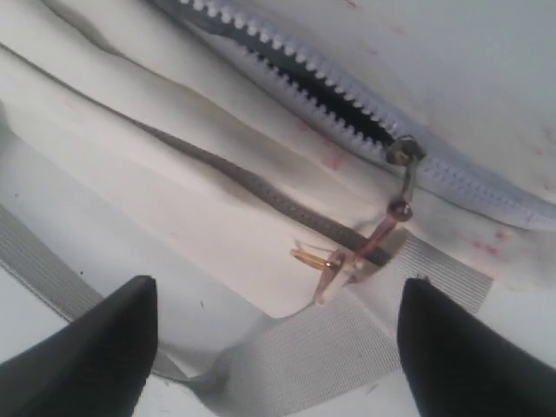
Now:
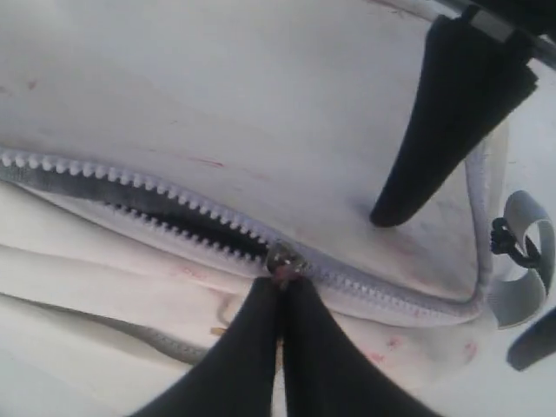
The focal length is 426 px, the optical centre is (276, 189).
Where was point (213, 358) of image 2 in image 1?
on the gripper
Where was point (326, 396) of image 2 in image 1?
on the gripper
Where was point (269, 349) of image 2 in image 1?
on the gripper
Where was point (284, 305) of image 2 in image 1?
on the gripper
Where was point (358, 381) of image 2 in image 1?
on the gripper
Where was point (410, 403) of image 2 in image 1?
on the gripper
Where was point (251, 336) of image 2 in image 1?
on the gripper
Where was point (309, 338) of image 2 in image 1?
on the gripper
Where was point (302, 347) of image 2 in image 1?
on the gripper
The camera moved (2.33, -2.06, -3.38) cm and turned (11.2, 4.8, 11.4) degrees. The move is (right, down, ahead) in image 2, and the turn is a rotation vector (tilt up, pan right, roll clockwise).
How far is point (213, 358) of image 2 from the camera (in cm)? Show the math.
Match in image 1: it moves with the camera, so can't triangulate
Depth by eye ≈ 7.6 cm
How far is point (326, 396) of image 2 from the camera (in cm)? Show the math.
Match in image 1: it moves with the camera, so can't triangulate
Depth by eye ≈ 6.5 cm
